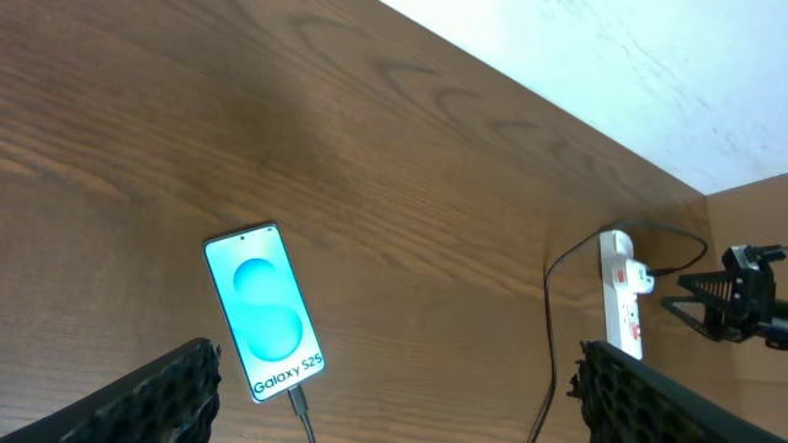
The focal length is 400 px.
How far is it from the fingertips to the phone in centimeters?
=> 29.1 centimetres.
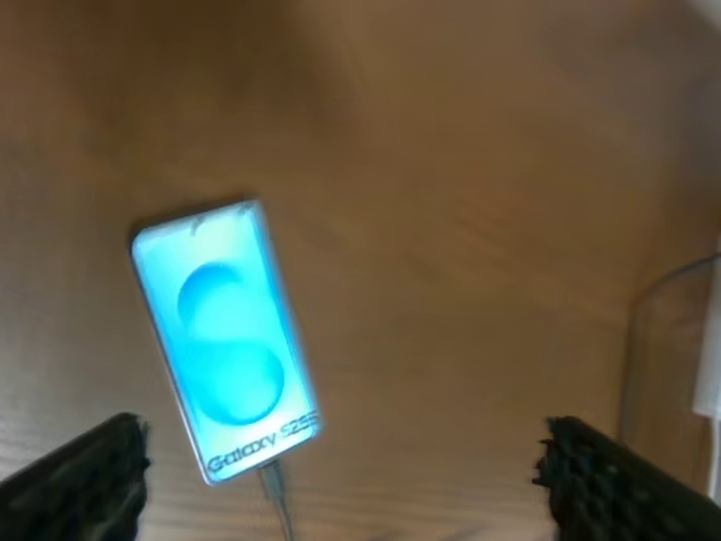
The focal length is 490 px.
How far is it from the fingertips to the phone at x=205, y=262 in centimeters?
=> 18.6 centimetres.
